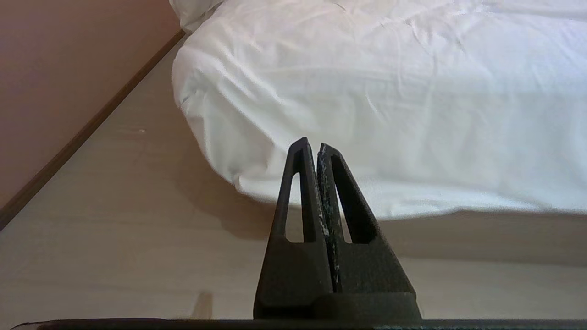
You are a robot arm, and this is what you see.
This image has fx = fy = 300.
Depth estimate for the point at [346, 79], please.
approx. 43.7 cm

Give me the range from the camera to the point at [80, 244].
approx. 85.1 cm

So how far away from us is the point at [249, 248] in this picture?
approx. 83.1 cm

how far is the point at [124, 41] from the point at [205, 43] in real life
approx. 121.2 cm

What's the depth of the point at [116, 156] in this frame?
approx. 111.4 cm

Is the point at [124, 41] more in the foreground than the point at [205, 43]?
no

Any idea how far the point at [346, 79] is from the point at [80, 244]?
approx. 88.1 cm

